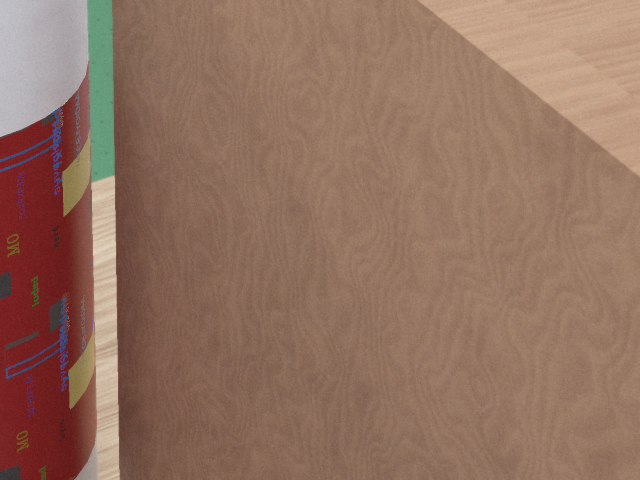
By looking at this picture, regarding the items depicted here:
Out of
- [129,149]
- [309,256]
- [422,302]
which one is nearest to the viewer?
[422,302]

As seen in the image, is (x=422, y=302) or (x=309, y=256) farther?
(x=309, y=256)

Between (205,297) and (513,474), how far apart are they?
13.0 cm

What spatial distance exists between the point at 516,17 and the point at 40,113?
0.16 m

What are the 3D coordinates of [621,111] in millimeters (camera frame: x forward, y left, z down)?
(330, -48, -21)

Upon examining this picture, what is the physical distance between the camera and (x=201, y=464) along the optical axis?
510 millimetres

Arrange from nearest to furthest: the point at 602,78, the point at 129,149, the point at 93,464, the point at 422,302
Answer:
the point at 602,78, the point at 422,302, the point at 129,149, the point at 93,464

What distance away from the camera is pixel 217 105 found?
44.9 cm

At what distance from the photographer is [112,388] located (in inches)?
25.69

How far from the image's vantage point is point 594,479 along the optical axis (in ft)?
1.14

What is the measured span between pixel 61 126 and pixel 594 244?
7.74 inches

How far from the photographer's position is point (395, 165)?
15.06 inches

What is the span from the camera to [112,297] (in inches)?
27.35

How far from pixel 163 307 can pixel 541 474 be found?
168 mm

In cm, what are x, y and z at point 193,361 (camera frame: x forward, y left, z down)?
(49.8, 3.1, 2.9)

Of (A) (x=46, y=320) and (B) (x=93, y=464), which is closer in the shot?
(A) (x=46, y=320)

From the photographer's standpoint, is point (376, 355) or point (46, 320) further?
point (46, 320)

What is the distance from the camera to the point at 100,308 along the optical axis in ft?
2.26

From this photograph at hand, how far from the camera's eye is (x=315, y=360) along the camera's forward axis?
1.427 ft

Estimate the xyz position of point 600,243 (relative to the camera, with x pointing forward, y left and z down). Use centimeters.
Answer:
(32.7, -4.5, 0.1)

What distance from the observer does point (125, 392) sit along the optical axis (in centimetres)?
54.8

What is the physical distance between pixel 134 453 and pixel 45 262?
0.239 feet
